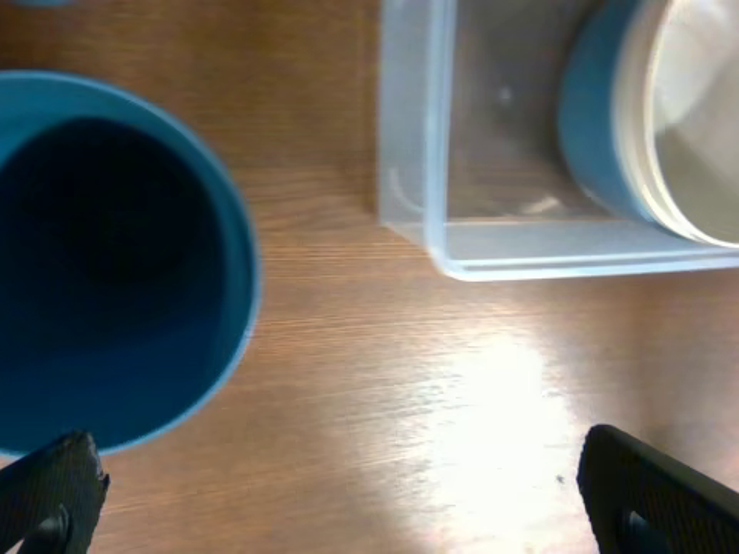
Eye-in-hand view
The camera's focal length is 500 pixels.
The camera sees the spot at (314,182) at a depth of 29.4 cm.
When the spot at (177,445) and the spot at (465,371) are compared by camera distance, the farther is the spot at (465,371).
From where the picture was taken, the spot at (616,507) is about 8.6 cm away.
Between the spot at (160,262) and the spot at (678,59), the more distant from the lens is the spot at (678,59).
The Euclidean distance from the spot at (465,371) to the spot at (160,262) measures 21.9 cm.
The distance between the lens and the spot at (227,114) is 26.9 cm.
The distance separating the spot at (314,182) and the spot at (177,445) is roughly 18.2 cm.
